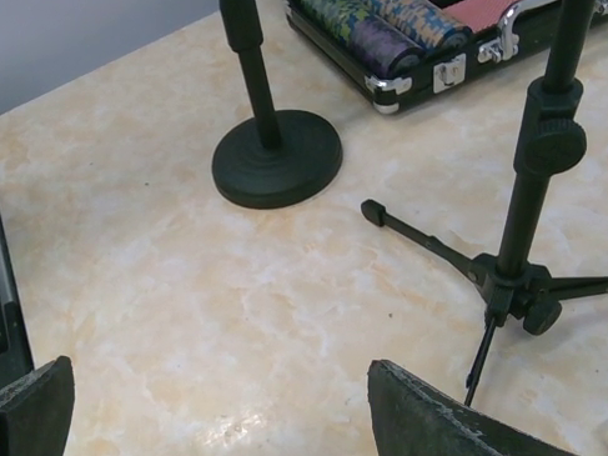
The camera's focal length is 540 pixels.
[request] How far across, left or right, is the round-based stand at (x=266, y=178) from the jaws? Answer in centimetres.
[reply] 3.0 centimetres to the right
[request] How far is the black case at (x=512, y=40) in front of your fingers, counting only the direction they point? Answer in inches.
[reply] about 13.7 inches
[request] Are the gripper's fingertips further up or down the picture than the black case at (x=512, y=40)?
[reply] down
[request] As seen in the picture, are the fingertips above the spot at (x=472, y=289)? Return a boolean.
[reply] false
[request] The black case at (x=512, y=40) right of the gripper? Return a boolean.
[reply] true
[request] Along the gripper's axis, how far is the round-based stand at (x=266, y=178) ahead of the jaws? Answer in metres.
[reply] about 0.269 metres
